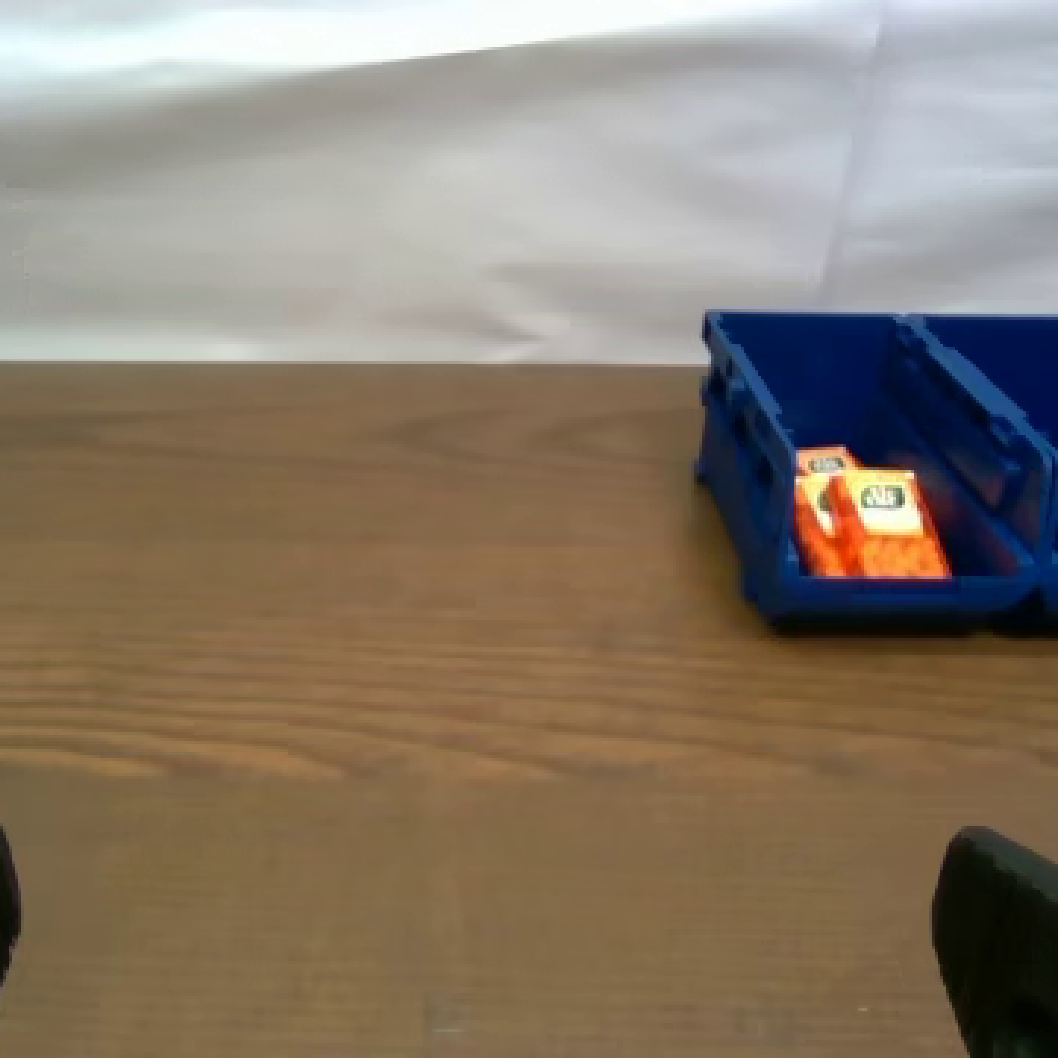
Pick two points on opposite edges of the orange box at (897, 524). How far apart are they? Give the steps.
Real span ≈ 3.7 cm
Opposite edges: (836, 524), (933, 524)
Apparent span = 933 - 836 = 97 px
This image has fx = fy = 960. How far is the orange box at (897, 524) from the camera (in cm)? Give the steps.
Distance = focal length × real span / apparent span = 960 × 3.7 / 97 = 36.6 cm
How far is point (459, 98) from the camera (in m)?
0.512
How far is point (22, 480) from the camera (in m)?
0.488
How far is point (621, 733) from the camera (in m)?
0.337
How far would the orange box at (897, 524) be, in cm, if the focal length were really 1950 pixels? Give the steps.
Distance = focal length × real span / apparent span = 1950 × 3.7 / 97 = 74.4 cm
